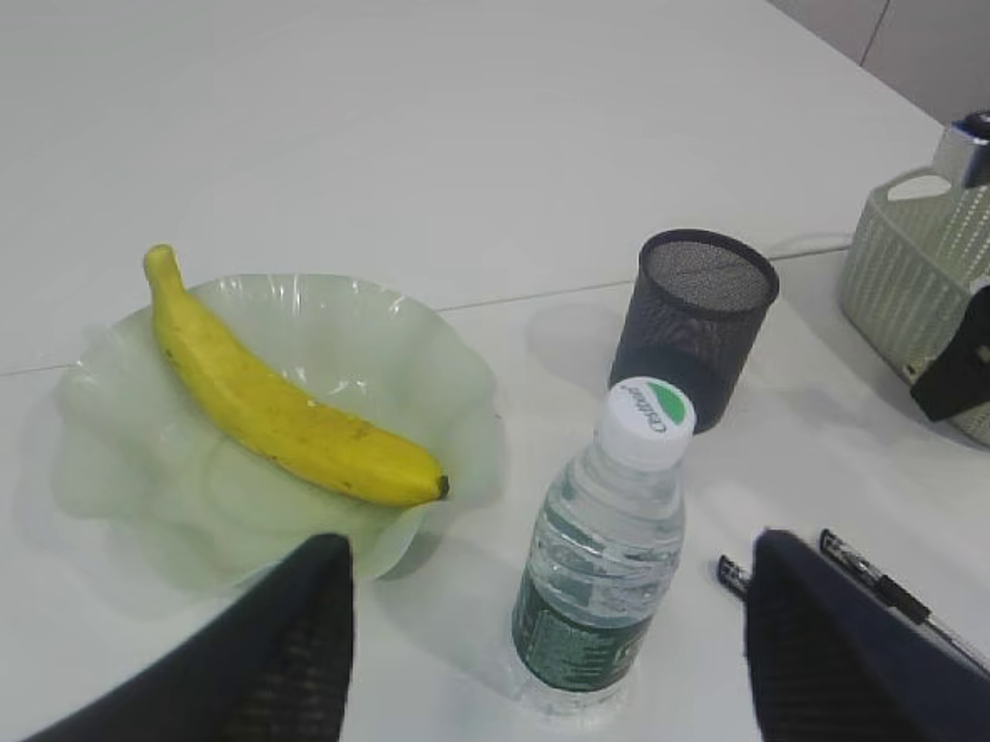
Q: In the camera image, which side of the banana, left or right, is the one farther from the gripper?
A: left
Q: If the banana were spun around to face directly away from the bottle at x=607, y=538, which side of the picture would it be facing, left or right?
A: left
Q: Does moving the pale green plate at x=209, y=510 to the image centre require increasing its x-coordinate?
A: yes
